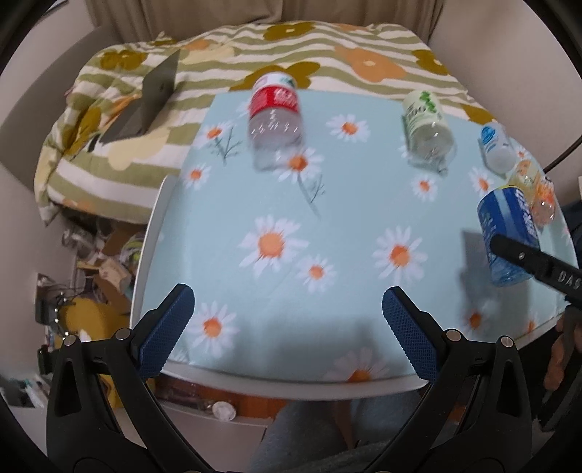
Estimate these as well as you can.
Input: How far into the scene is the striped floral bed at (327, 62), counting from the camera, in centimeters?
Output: Around 60.7 centimeters
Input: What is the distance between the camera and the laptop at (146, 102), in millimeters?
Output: Around 485 millimeters
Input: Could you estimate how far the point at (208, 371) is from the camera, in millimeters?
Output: Around 166 millimeters
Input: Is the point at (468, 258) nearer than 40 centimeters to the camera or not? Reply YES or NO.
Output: YES
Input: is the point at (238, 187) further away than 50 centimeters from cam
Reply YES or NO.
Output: NO
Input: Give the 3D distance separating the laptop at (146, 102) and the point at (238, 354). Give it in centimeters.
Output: Around 67.7 centimeters
